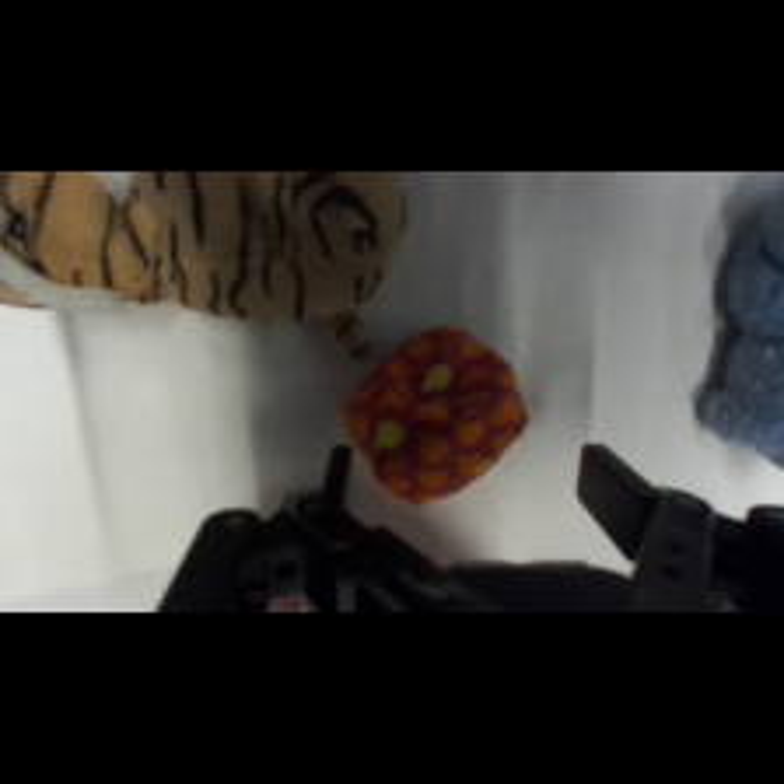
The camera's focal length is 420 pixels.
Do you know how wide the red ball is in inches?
The red ball: about 2.6 inches.

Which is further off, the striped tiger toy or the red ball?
The red ball lies farther out.

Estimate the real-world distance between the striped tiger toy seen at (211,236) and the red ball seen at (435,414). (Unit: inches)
I'd say 3.5 inches.

